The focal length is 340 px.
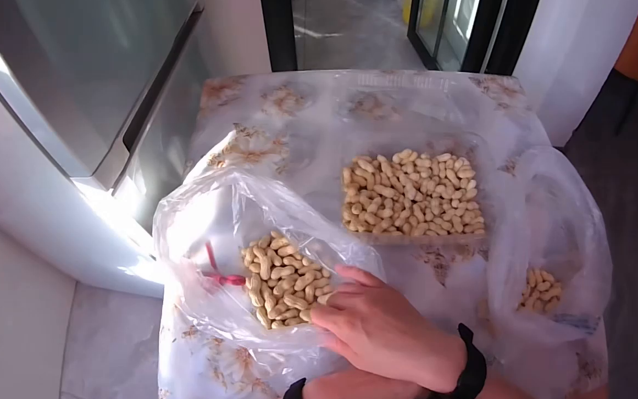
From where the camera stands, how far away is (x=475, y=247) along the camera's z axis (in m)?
0.420

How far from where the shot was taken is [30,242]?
0.752m

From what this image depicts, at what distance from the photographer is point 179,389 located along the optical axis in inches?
13.17

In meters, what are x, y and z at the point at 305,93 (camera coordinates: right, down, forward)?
(-0.023, -0.187, 0.574)

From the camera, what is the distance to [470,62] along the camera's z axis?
1064 mm

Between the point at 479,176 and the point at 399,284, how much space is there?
0.196 m

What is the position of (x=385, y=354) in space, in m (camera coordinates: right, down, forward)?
(0.057, 0.131, 0.258)

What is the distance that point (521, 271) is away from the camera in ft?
1.032

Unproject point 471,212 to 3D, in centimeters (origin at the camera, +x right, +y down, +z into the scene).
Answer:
(20.3, 1.9, 41.6)

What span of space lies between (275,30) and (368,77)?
1.340 ft

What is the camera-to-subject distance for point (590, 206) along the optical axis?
0.334m

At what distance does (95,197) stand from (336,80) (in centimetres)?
42.3

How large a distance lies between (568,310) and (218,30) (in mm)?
949

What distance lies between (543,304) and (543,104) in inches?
35.20

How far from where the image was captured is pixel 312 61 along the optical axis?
60.66 inches

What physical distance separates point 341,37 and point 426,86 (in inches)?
49.28

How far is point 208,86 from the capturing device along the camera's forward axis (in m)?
0.600

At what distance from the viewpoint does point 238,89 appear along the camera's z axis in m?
0.589
